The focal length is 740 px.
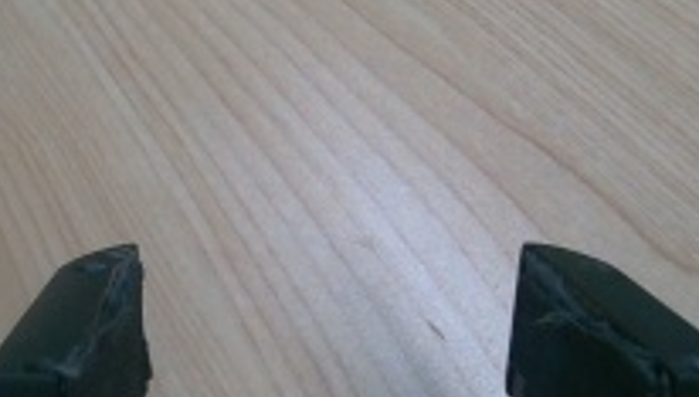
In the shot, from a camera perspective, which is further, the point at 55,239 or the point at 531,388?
the point at 55,239

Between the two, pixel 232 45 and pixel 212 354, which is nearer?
pixel 212 354

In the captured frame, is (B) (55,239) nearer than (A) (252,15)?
Yes

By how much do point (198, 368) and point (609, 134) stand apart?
0.338 ft

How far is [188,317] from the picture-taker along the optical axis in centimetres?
15.7

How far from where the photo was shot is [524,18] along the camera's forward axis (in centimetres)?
19.2

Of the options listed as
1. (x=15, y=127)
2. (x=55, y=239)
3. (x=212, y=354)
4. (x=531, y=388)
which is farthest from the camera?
(x=15, y=127)

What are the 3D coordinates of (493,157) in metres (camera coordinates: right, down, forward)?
(0.032, -0.009, 0.171)

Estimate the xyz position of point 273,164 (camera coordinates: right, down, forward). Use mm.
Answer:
(-19, -8, 177)

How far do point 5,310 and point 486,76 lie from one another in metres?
0.13

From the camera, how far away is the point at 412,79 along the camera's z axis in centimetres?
18.6

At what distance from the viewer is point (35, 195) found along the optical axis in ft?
0.59

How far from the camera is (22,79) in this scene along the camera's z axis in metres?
0.20

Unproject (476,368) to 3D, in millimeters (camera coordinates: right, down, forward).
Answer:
(24, 33, 145)

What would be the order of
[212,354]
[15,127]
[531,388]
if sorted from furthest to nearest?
[15,127] → [212,354] → [531,388]

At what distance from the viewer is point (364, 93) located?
0.18 metres

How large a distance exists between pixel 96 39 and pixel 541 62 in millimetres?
120

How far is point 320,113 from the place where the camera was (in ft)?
0.60

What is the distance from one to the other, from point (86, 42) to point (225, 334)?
0.10 m

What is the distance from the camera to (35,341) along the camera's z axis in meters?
0.07

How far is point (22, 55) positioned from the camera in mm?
208

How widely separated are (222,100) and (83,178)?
41mm

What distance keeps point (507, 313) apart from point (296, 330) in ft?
0.14
